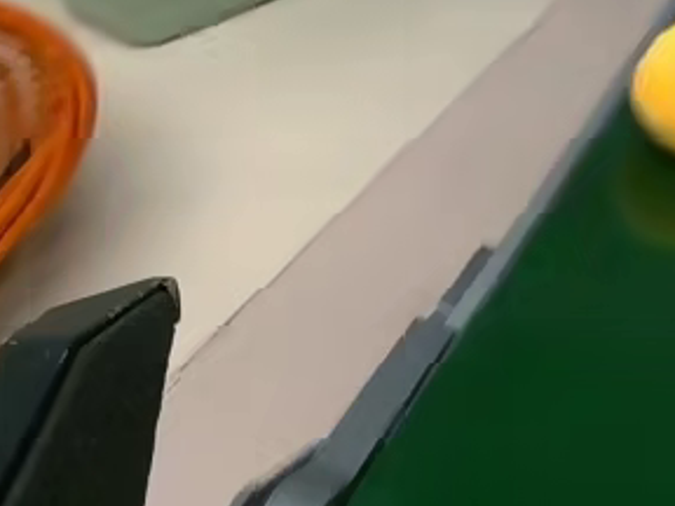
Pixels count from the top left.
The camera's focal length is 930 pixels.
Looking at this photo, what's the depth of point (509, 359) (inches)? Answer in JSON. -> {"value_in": 10.0}
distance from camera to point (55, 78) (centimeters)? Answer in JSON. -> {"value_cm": 39.4}
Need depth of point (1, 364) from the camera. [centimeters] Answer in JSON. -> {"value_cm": 7.7}
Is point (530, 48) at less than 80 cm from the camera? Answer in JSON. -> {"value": true}
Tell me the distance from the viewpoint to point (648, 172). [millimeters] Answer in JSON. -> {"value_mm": 323}
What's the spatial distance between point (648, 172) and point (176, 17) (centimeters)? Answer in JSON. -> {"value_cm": 33.7}
